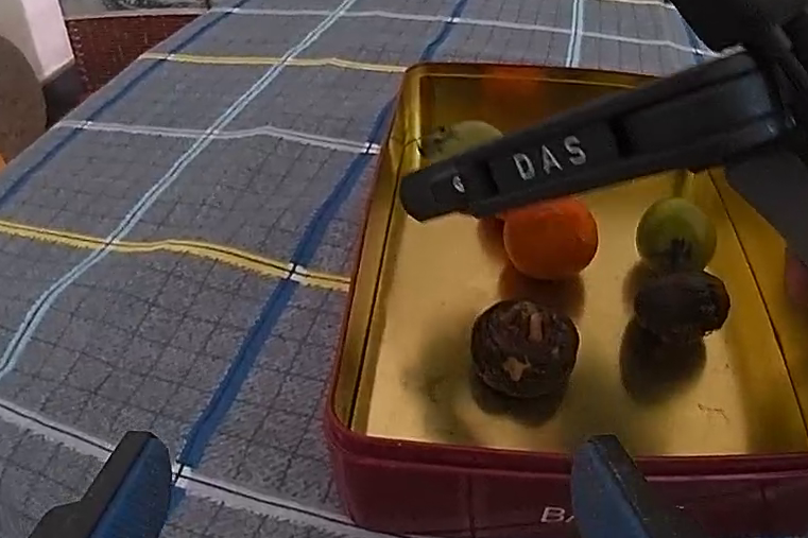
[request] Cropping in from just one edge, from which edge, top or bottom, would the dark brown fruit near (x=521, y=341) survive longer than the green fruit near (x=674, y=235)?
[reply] top
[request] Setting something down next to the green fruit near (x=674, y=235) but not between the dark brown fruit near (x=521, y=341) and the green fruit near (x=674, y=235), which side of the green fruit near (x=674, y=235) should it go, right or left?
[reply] right
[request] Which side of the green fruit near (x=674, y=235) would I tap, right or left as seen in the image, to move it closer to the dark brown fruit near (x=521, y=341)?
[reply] right
